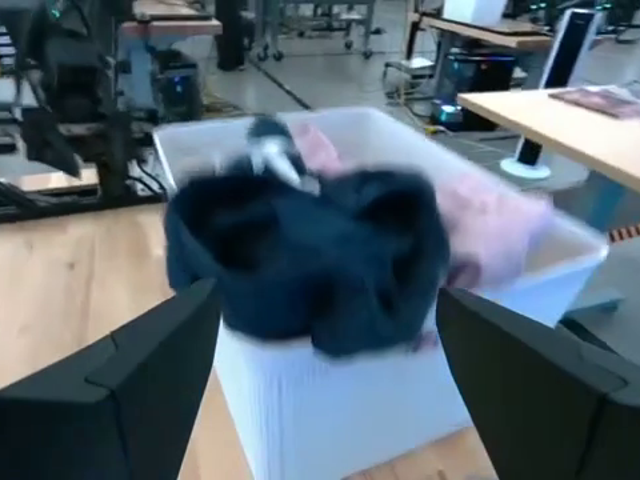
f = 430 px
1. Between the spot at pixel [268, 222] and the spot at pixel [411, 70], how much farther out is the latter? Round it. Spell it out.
One hundred twenty-eight inches
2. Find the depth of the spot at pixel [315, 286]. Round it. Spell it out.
Eight inches
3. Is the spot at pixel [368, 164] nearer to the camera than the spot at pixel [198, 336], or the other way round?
The spot at pixel [198, 336]
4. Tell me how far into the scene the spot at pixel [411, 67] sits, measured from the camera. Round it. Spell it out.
One hundred thirty-seven inches
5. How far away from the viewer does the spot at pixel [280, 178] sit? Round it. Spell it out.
Eleven inches
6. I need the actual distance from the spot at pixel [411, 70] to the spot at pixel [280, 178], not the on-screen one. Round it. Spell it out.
One hundred forty inches
